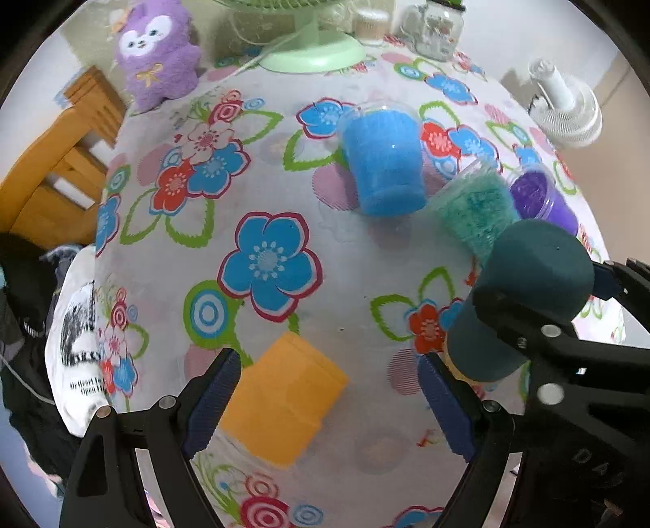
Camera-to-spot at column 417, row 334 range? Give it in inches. 7.3 in
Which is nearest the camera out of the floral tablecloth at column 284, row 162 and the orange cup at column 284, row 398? the orange cup
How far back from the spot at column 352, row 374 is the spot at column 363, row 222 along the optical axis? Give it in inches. 1.1 in
